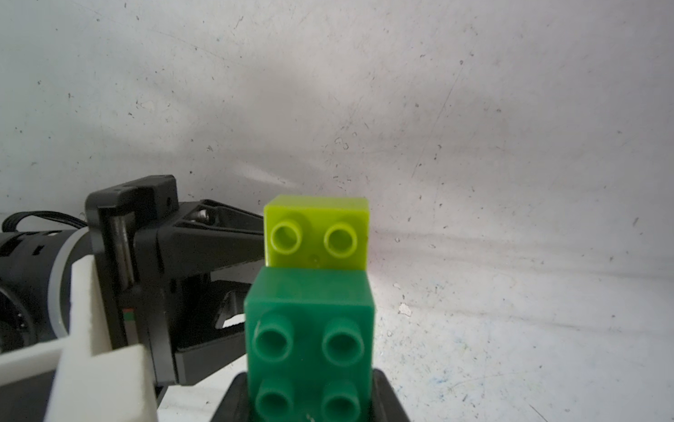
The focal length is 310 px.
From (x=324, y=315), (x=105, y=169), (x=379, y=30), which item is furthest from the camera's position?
(x=105, y=169)

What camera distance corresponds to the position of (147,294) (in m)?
0.122

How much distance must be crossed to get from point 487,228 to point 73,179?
272mm

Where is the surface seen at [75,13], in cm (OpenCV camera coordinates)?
(-16.4, -11.5, 17.7)

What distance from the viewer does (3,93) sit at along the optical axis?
7.45 inches

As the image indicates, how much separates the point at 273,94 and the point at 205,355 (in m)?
0.137

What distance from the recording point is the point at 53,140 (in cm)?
19.3

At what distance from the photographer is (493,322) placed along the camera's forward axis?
196 millimetres

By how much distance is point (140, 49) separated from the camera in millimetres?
179

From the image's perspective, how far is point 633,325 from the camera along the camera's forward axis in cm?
19.2

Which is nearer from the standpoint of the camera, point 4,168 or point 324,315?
point 324,315

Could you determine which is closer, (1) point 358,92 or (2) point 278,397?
(2) point 278,397

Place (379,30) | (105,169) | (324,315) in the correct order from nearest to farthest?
(324,315), (379,30), (105,169)

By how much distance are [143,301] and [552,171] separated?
0.702 feet

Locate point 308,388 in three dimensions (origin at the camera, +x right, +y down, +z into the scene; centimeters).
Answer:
(-0.8, 4.1, 7.6)

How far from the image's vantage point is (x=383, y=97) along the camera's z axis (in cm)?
17.7

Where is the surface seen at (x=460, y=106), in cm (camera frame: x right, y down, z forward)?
(6.6, -5.3, 17.5)

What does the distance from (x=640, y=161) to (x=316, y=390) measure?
0.202 meters

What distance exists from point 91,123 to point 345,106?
0.552ft

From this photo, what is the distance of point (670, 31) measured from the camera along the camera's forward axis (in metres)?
0.165

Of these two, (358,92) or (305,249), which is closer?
(305,249)

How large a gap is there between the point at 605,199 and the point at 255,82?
20.4 centimetres

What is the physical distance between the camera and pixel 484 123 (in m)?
0.176
